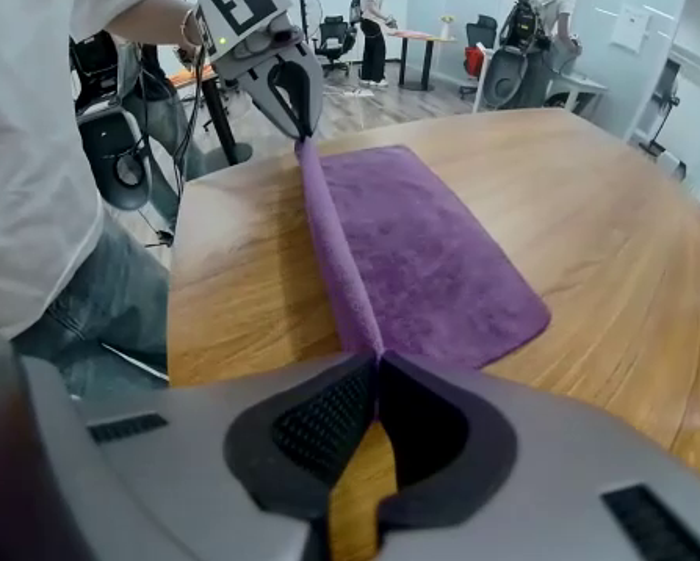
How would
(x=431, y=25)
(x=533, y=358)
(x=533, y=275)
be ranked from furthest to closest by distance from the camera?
(x=431, y=25)
(x=533, y=275)
(x=533, y=358)

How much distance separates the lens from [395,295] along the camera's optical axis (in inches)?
7.07

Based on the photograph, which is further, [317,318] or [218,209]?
[218,209]

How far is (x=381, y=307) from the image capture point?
0.176 meters

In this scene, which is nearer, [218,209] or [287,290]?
[287,290]

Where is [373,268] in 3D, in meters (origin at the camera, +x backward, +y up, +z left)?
(-0.195, 0.010, -0.019)

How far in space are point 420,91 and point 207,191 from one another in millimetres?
3583

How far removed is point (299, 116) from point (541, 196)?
327mm

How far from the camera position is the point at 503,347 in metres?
0.148

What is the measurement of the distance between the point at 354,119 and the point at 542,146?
2317 mm

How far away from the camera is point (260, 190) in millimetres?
272

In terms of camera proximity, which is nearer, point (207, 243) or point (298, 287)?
point (298, 287)

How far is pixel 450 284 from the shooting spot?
0.180 metres

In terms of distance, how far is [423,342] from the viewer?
0.520 feet

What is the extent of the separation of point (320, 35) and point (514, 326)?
5008mm

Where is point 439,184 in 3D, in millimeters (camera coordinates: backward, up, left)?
(-249, 113, -105)

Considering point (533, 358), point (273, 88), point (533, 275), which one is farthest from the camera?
point (273, 88)

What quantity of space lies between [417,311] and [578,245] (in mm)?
202

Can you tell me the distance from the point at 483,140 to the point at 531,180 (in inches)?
4.74

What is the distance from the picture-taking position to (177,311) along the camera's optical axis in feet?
0.633

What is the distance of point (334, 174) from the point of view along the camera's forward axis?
27.2 cm

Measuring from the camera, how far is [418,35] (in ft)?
6.517

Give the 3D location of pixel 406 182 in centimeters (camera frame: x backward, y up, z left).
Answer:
(-25.4, 11.5, -6.5)
